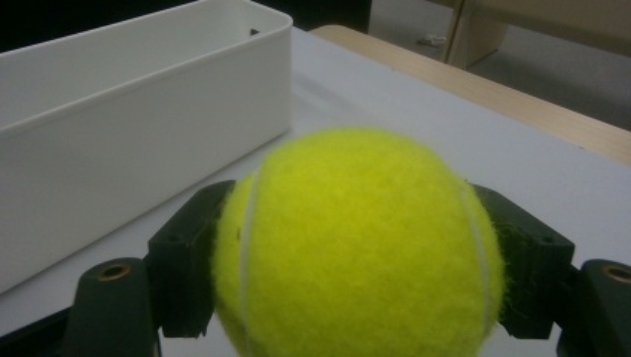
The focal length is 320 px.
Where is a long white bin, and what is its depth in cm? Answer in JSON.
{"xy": [112, 142], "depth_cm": 18.2}
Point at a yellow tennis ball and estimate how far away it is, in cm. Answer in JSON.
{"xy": [357, 246], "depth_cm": 5.7}
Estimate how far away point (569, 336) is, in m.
0.063
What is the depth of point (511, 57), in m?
1.847
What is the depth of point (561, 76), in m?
1.696
